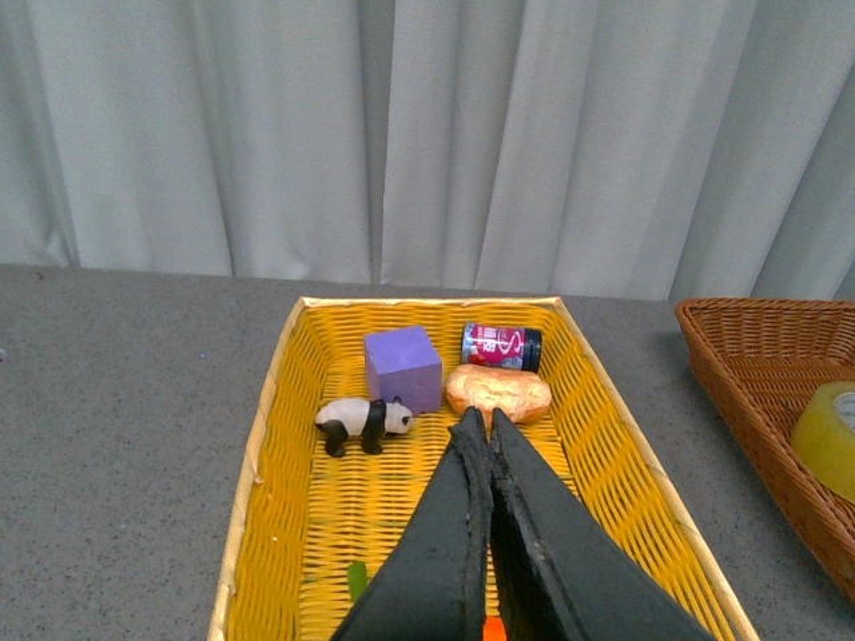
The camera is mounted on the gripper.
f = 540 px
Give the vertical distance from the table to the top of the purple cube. It reaches 7.0 centimeters.
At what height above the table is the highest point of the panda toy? It reaches 5.1 centimeters.
